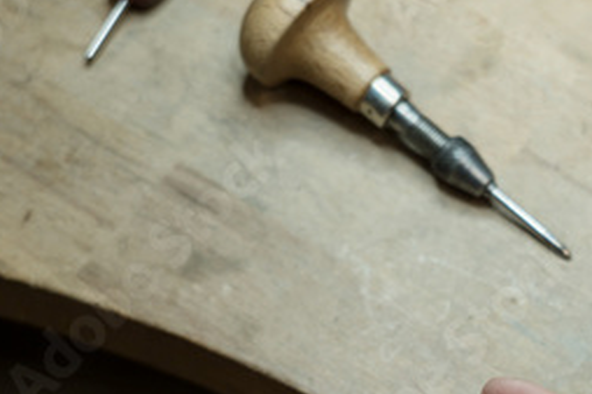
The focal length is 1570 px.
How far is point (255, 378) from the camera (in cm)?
40.7
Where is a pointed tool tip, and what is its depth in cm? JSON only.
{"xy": [525, 220], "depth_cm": 41.8}
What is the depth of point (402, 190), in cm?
42.6
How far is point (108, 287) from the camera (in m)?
0.411
